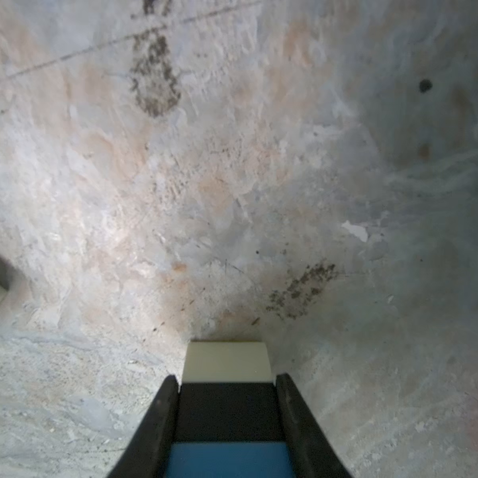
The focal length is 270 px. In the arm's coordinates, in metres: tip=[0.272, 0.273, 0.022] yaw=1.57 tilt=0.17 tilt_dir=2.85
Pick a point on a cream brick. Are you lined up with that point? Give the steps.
Cream brick: pixel (226, 359)
Spot straight below the gripper: (222, 352)
Error right in the image ≈ 0.001 m
Error up in the image ≈ 0.006 m, ignoring height (the point only appears below the landing spot because of the viewpoint)
Image right, in the arm's axes = (cos(yaw), sin(yaw)) = (cos(1.57), sin(1.57)) = (0.001, 1.000)
Image up, in the arm's axes = (-sin(yaw), cos(yaw)) = (-1.000, 0.001)
Move = error right * image right + error up * image up = 0.001 * (0.001, 1.000) + 0.006 * (-1.000, 0.001) = (-0.006, 0.001) m
Target = tip + move = (0.272, 0.273) + (-0.006, 0.001) = (0.266, 0.274) m
Distance to move = sqrt((-0.006)^2 + 0.001^2) = 0.006 m
Lined up (within 0.02 m)? 0.006 < 0.02, so yes
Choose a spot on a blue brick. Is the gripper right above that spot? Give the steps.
Blue brick: pixel (228, 459)
Spot straight below the gripper: (222, 352)
Error right in the image ≈ -0.001 m
Error up in the image ≈ 0.007 m, ignoring height (the point only appears below the landing spot because of the viewpoint)
Image right, in the arm's axes = (cos(yaw), sin(yaw)) = (cos(1.57), sin(1.57)) = (0.001, 1.000)
Image up, in the arm's axes = (-sin(yaw), cos(yaw)) = (-1.000, 0.001)
Move = error right * image right + error up * image up = -0.001 * (0.001, 1.000) + 0.007 * (-1.000, 0.001) = (-0.007, -0.001) m
Target = tip + move = (0.272, 0.273) + (-0.007, -0.001) = (0.265, 0.272) m
Distance to move = sqrt((-0.007)^2 + (-0.001)^2) = 0.007 m
Lined up (within 0.02 m)? 0.007 < 0.02, so yes
